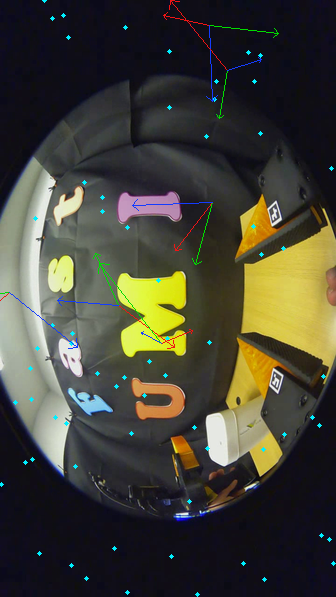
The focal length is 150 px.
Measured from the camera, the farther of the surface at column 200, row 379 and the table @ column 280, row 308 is the surface at column 200, row 379.
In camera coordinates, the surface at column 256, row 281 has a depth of 0.549 m.
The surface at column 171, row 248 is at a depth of 0.557 m.
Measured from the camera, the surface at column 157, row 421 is 0.641 m away.
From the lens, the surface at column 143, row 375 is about 0.624 m away.
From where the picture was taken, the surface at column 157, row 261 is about 0.564 m away.
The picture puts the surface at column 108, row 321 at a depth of 0.601 m.
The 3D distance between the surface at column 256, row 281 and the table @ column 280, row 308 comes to 0.188 m.
